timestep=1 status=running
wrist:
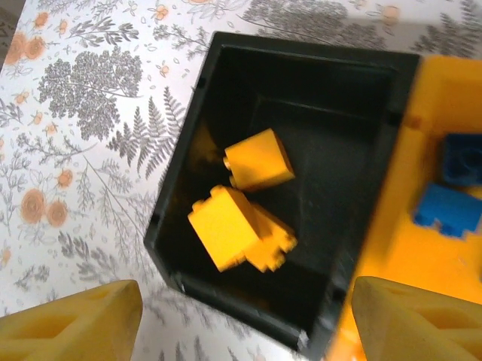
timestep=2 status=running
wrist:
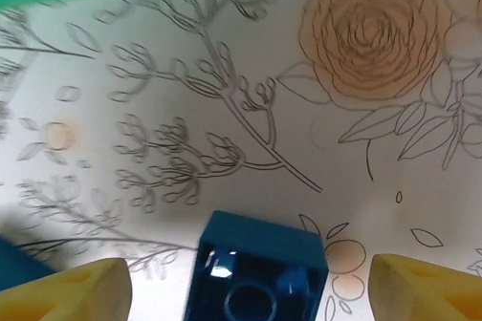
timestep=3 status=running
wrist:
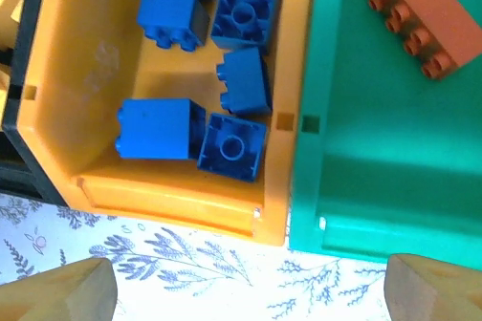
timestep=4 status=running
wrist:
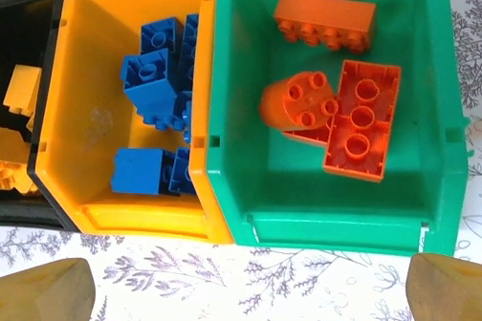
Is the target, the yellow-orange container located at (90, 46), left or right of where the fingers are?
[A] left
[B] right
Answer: A
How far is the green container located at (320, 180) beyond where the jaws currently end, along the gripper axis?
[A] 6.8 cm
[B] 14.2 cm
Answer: B
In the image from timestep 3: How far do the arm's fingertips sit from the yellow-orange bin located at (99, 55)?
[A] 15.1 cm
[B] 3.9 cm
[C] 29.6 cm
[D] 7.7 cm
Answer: A
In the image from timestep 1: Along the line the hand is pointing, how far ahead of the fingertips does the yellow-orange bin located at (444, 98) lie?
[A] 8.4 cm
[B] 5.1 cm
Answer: A
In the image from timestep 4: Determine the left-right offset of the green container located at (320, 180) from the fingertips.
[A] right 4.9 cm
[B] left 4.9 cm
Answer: A
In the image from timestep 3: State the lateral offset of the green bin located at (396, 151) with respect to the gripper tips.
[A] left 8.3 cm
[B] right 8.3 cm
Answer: B
